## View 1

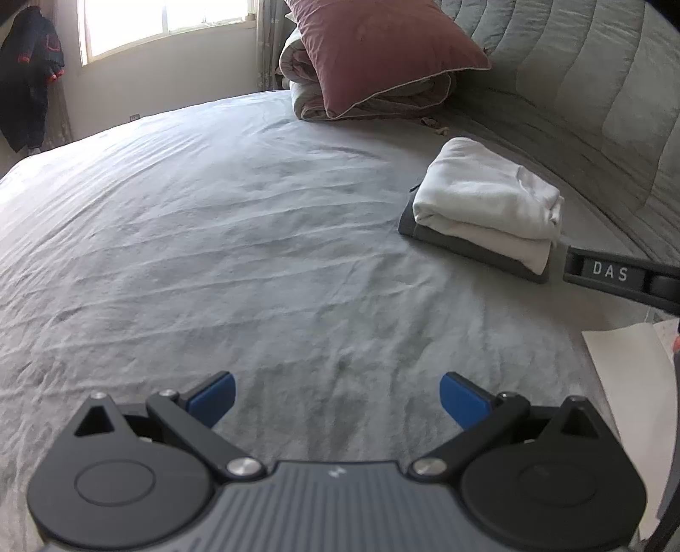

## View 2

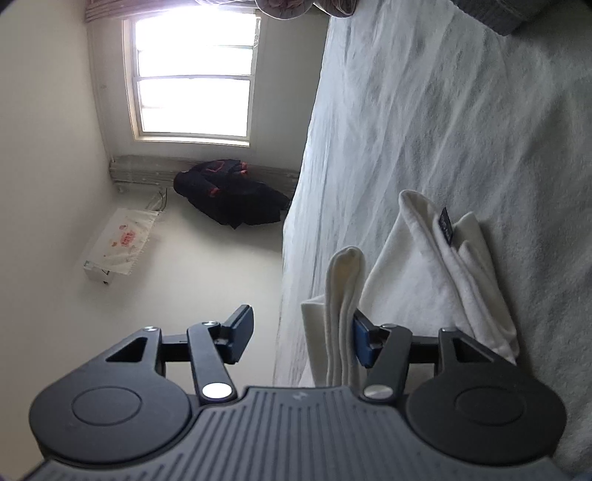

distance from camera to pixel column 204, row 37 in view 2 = 173.0 centimetres
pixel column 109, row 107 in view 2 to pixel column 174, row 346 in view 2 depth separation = 191.0 centimetres
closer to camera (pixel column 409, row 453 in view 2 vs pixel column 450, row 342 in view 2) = pixel column 409, row 453 in view 2
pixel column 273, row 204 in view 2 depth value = 243.5 centimetres
